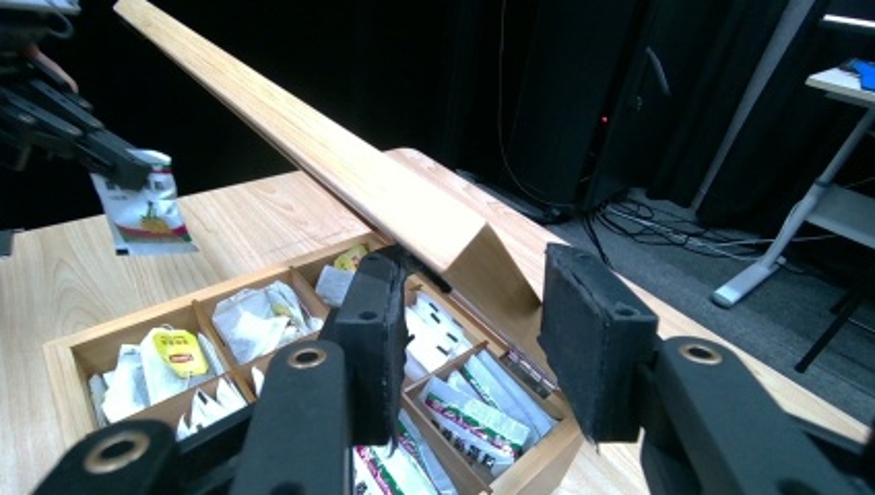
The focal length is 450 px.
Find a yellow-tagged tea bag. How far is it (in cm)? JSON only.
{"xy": [178, 345], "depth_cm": 27.4}
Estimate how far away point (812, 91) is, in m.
1.653
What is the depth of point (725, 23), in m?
1.682
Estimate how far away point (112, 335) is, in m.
0.268
